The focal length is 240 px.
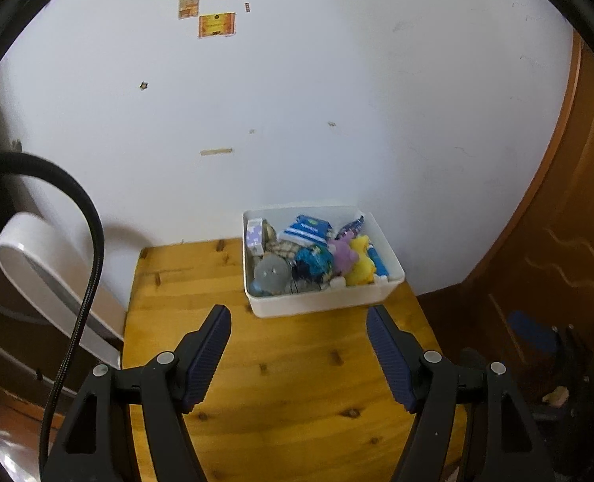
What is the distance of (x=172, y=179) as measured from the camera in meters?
0.39

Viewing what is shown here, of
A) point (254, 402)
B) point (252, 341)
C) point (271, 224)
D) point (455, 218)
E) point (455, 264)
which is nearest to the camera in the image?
point (254, 402)

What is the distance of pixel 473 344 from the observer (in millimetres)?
979

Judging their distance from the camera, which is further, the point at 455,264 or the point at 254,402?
the point at 455,264

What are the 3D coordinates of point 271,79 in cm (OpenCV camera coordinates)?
(-3.8, -24.6, 30.7)

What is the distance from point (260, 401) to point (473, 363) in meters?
0.31

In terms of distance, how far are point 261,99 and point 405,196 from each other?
1.329 ft

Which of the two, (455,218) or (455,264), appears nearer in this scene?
(455,218)

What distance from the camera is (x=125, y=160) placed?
12.98 inches

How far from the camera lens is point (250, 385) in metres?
0.32

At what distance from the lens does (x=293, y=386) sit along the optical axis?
322mm

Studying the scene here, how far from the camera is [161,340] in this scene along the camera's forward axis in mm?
348

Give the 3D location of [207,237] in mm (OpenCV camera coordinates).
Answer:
(-197, -8, 509)

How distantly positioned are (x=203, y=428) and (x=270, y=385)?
0.430 feet

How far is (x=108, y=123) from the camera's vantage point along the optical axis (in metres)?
0.27

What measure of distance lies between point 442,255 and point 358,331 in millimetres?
626

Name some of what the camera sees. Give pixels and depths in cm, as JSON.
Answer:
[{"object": "blue striped packet", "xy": [307, 230], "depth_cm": 42.7}, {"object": "wooden table", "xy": [280, 381], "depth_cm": 32.7}, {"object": "purple plush", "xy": [344, 251], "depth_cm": 40.7}, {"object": "yellow plush", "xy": [361, 264], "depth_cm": 41.6}, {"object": "white bin", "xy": [328, 300], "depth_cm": 38.5}, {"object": "grey plush", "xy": [271, 273], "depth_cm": 37.3}]

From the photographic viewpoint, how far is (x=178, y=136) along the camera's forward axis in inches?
13.16
